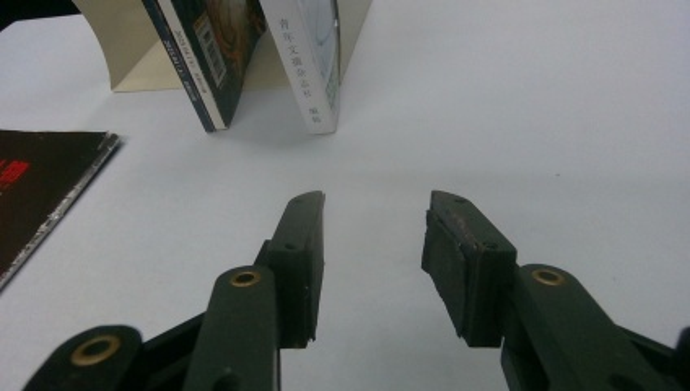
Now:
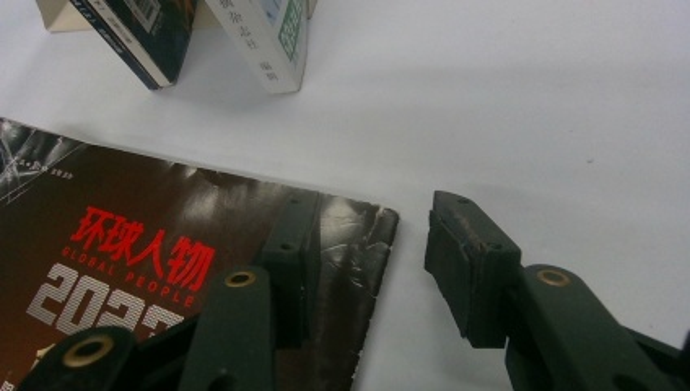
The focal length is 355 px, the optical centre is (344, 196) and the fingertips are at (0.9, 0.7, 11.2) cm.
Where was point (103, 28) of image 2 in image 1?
[188, 81]
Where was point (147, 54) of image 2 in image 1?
[214, 103]
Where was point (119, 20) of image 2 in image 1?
[202, 75]
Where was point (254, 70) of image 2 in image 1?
[303, 114]
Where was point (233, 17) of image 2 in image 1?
[299, 72]
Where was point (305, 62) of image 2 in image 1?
[338, 112]
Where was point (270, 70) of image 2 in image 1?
[316, 114]
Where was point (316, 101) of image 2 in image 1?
[347, 141]
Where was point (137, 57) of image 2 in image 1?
[206, 105]
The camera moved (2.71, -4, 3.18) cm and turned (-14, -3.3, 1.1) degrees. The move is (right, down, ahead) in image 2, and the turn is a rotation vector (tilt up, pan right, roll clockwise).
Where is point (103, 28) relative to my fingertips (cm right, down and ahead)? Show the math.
In image 1: (188, 81)
Lens distortion: small
Without the rotation = (188, 81) rotated by (14, 3.3, -1.1) degrees = (192, -18)
Disparity in x = 192 - 103 = 89 px
Pixels from centre = 192 - 344 = -152 px
Depth = (focal length · move right - pixels from centre · move ahead) / disparity = (355 · 2.71 - (-152) · 3.18) / 89 = (962.05 - (-483.36)) / 89 = 1445.41 / 89 = 16.2 cm
Right of the camera = (x - centre x) · depth / focal length = (103 - 344) · 16.2 / 355 = -11.0 cm
Down from the camera = (y - centre y) · depth / focal length = (28 - 196) · 16.2 / 355 = -7.7 cm
Offset = (right, down, depth) - fingertips = (-11.0, -7.7, 16.2) - (0.9, 0.7, 11.2) = (-11.9, -8.4, 5.0) cm
Between the fingers? no
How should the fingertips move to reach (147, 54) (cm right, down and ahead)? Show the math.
In image 1: (214, 103)
Lens distortion: small
Without the rotation = (214, 103) rotated by (14, 3.3, -1.1) degrees = (222, 8)
Disparity in x = 222 - 147 = 75 px
Pixels from centre = 222 - 344 = -122 px
Depth = (focal length · move right - pixels from centre · move ahead) / disparity = (355 · 2.71 - (-122) · 3.18) / 75 = (962.05 - (-387.96)) / 75 = 1350.01 / 75 = 18.0 cm
Right of the camera = (x - centre x) · depth / focal length = (147 - 344) · 18.0 / 355 = -10.0 cm
Down from the camera = (y - centre y) · depth / focal length = (54 - 196) · 18.0 / 355 = -7.2 cm
Offset = (right, down, depth) - fingertips = (-10.0, -7.2, 18.0) - (0.9, 0.7, 11.2) = (-10.9, -7.9, 6.8) cm
Between the fingers? no
